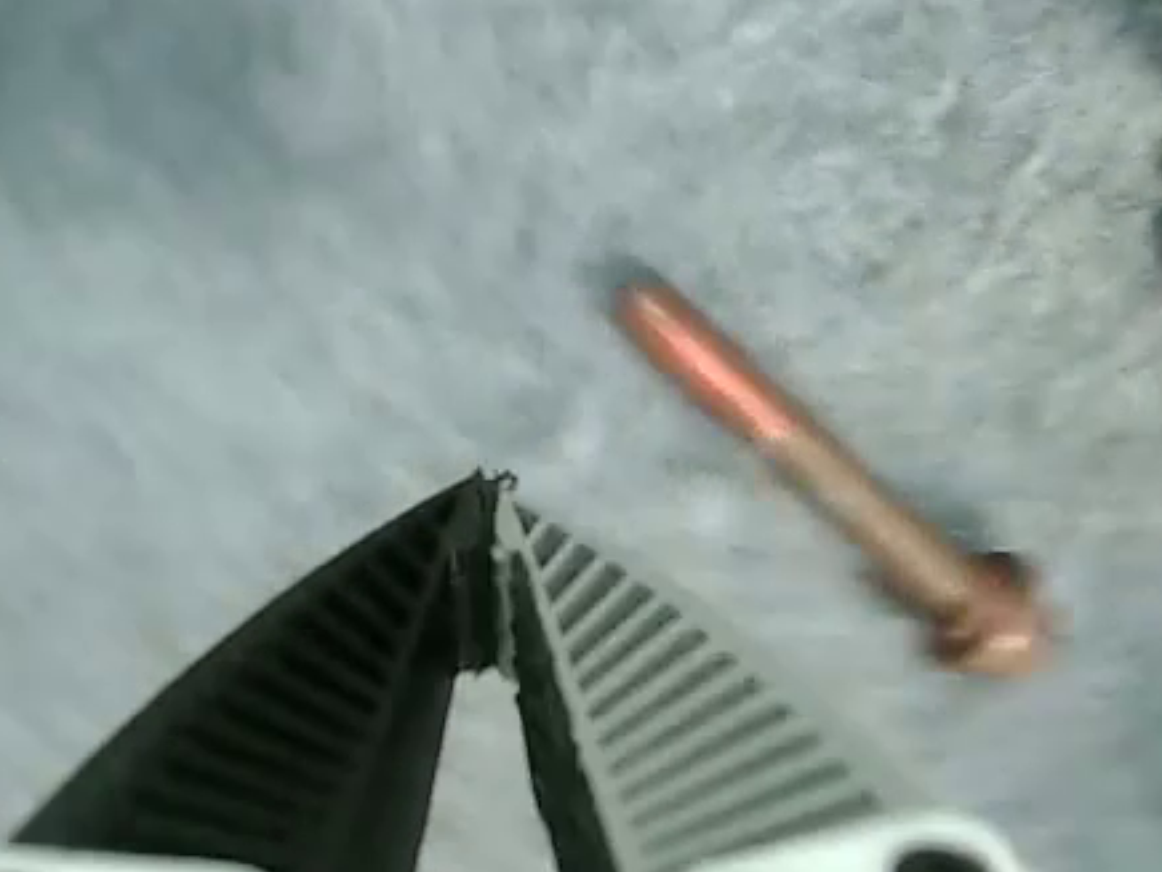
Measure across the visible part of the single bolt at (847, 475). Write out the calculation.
Real size ≈ 7.7 cm
Edge pixels: (645, 273), (1033, 661)
Size in the image = √((1033 − 645)² + (661 − 273)²) = 549 px
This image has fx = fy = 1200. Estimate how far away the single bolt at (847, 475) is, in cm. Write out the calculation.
Depth = focal length × real size / size in the image = 1200 × 7.7 / 549 = 16.8 cm
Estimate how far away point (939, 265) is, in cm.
16.8
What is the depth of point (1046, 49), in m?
0.161
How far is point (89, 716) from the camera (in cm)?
18.7
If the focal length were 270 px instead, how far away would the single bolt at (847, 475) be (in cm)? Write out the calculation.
Depth = focal length × real size / size in the image = 270 × 7.7 / 549 = 3.8 cm
